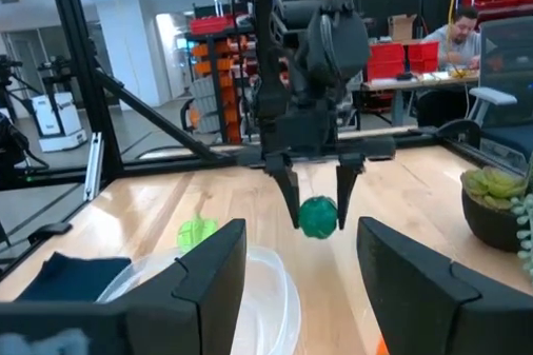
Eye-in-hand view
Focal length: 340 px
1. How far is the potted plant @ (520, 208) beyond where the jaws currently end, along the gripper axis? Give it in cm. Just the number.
20.8
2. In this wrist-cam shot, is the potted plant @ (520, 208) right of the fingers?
Yes.
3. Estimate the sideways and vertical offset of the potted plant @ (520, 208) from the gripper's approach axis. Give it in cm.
right: 24.1; down: 9.5
